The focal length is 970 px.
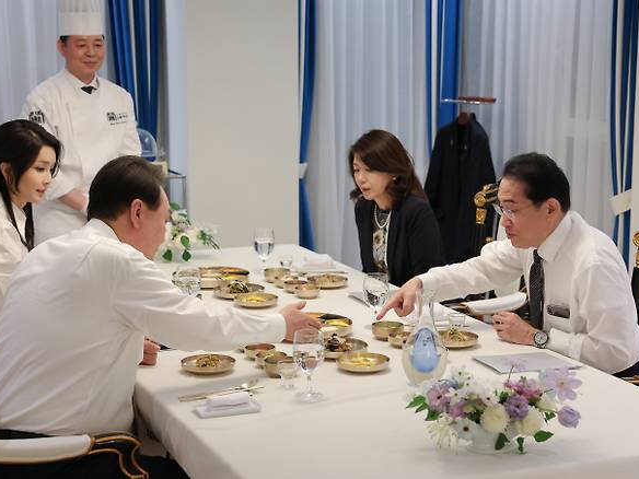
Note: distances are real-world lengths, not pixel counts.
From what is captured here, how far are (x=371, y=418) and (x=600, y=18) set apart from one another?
3.52 meters

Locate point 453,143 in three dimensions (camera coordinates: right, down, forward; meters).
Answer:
(0.80, -0.57, 5.80)

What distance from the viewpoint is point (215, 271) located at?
12.5 ft

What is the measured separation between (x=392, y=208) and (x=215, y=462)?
2316mm

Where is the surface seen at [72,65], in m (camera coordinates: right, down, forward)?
(-1.19, -0.84, 4.67)

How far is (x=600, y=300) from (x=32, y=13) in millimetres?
3652

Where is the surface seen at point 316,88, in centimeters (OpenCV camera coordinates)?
(-2, -94, 600)

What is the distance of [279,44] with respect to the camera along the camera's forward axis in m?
5.57

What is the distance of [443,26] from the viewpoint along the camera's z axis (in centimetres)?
611

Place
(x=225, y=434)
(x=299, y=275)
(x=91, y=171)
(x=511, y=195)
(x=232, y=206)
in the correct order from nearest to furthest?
(x=225, y=434) < (x=511, y=195) < (x=299, y=275) < (x=91, y=171) < (x=232, y=206)

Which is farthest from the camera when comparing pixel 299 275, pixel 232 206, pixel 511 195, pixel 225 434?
pixel 232 206

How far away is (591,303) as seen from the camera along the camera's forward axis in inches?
110

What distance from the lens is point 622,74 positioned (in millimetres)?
4924

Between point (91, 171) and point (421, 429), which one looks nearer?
point (421, 429)

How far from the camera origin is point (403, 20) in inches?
240

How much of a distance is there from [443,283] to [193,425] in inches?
55.8

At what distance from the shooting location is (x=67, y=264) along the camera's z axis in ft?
7.54

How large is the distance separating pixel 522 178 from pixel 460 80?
3342 millimetres

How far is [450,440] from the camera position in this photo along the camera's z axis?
195cm

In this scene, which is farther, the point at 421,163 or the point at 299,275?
the point at 421,163

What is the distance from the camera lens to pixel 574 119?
17.1ft

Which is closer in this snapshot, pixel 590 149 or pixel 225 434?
pixel 225 434

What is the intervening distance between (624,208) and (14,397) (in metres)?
3.44
